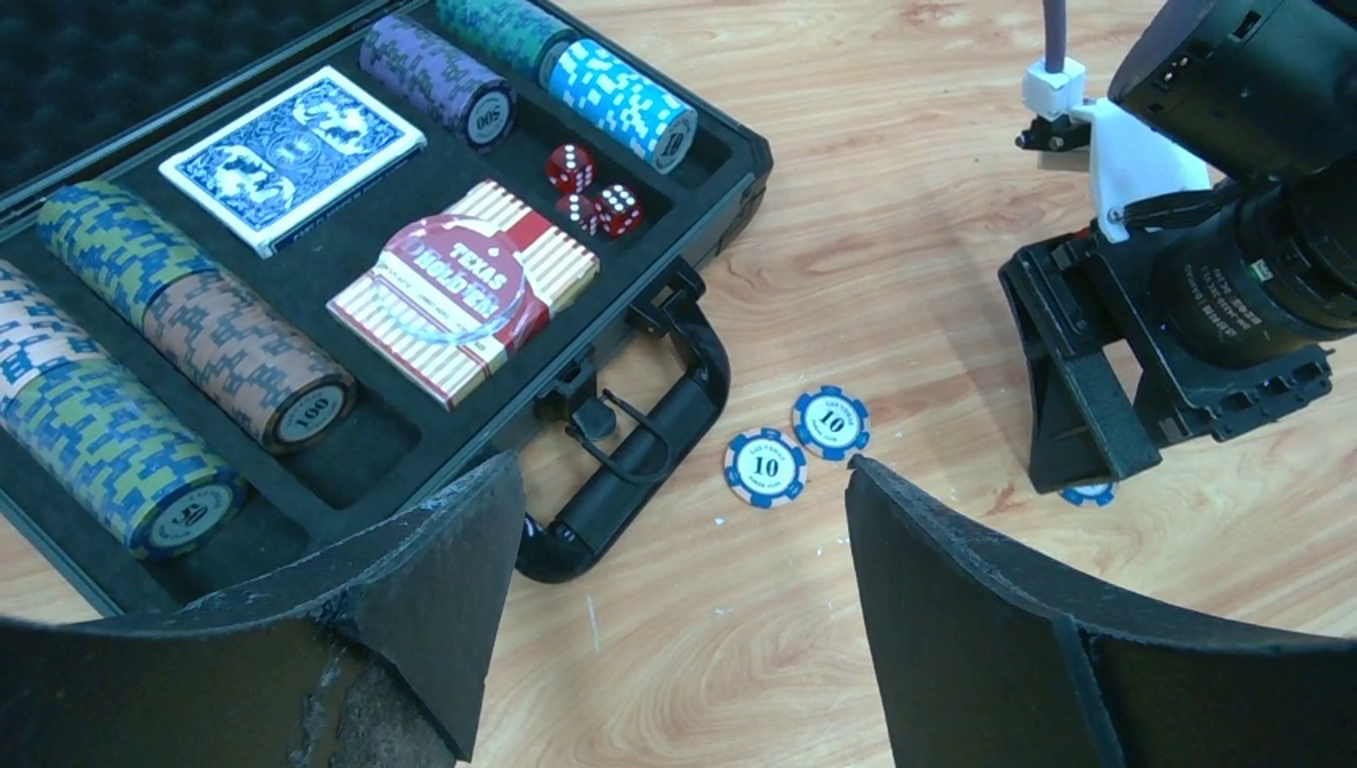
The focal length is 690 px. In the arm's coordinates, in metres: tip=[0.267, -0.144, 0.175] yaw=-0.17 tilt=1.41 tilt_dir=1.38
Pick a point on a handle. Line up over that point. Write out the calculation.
Handle: at (567, 544)
Spot straight below the gripper: (643, 619)
Offset right in the picture ≈ -0.033 m
Offset up in the picture ≈ 0.024 m
Picture right, in the arm's axes = (cos(yaw), sin(yaw)) = (cos(-0.17), sin(-0.17)) = (0.986, -0.169)
Picture up, in the arm's axes = (-sin(yaw), cos(yaw)) = (0.169, 0.986)
Move = offset right * picture right + offset up * picture up = -0.033 * (0.986, -0.169) + 0.024 * (0.169, 0.986) = (-0.028, 0.029) m
Target = tip + move = (0.267, -0.144) + (-0.028, 0.029) = (0.239, -0.115) m
Length of the move = sqrt((-0.028)^2 + 0.029^2) = 0.040 m
Lined up to begin with (within 0.02 m)? 0.040 >= 0.02, so no
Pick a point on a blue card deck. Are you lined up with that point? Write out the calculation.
Blue card deck: at (317, 143)
Spot straight below the gripper: (643, 619)
Offset right in the picture ≈ -0.158 m
Offset up in the picture ≈ 0.188 m
Picture right, in the arm's axes = (cos(yaw), sin(yaw)) = (cos(-0.17), sin(-0.17)) = (0.986, -0.169)
Picture up, in the arm's axes = (-sin(yaw), cos(yaw)) = (0.169, 0.986)
Move = offset right * picture right + offset up * picture up = -0.158 * (0.986, -0.169) + 0.188 * (0.169, 0.986) = (-0.124, 0.212) m
Target = tip + move = (0.267, -0.144) + (-0.124, 0.212) = (0.143, 0.068) m
Length of the move = sqrt((-0.124)^2 + 0.212^2) = 0.246 m
Lined up (within 0.02 m)? 0.246 >= 0.02, so no
